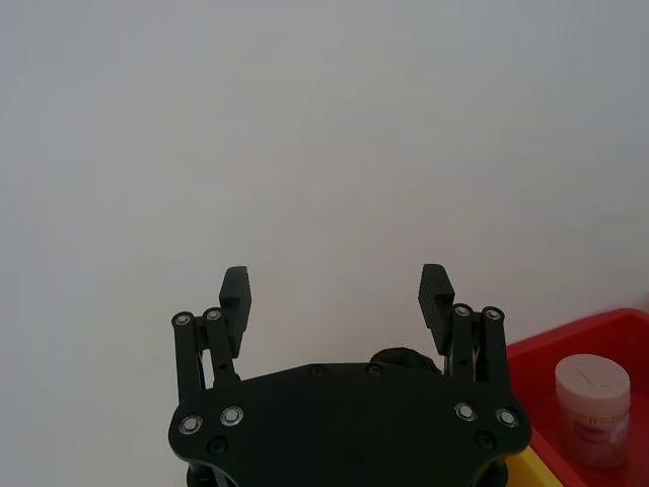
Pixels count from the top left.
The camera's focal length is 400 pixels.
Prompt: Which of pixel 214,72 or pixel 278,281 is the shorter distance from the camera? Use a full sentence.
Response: Out of pixel 214,72 and pixel 278,281, closest to the camera is pixel 214,72.

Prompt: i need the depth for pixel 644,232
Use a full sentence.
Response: Pixel 644,232 lies at roughly 40.1 cm from the camera.

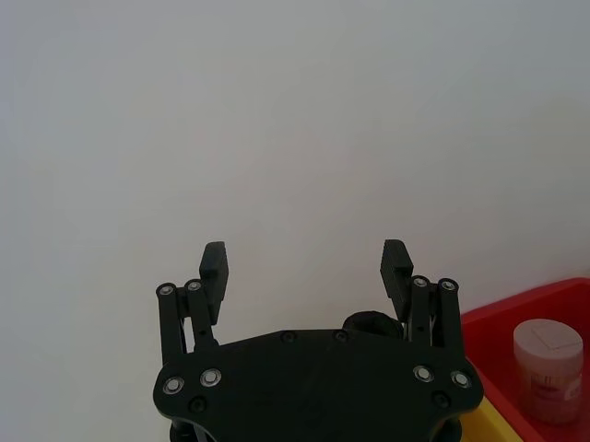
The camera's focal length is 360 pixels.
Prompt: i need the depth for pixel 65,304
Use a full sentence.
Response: Pixel 65,304 lies at roughly 28.5 cm from the camera.

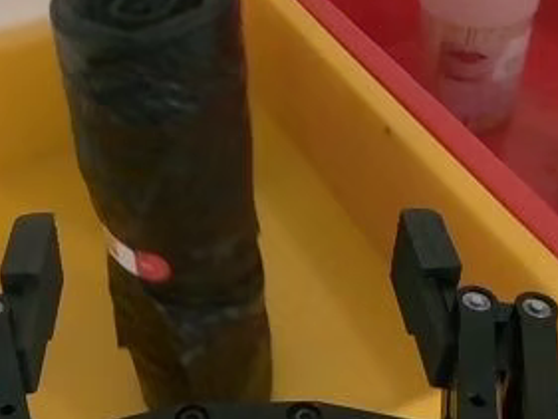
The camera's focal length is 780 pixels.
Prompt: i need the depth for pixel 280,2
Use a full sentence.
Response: Pixel 280,2 lies at roughly 34.0 cm from the camera.

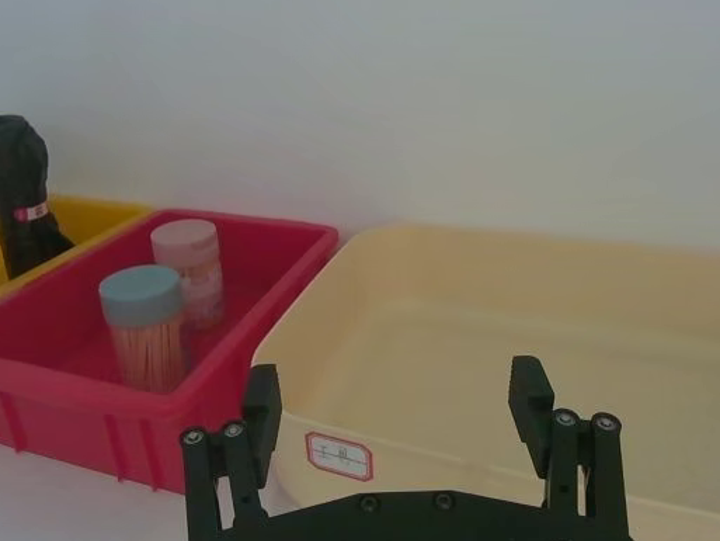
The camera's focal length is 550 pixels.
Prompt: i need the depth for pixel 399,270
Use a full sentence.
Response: Pixel 399,270 lies at roughly 46.3 cm from the camera.

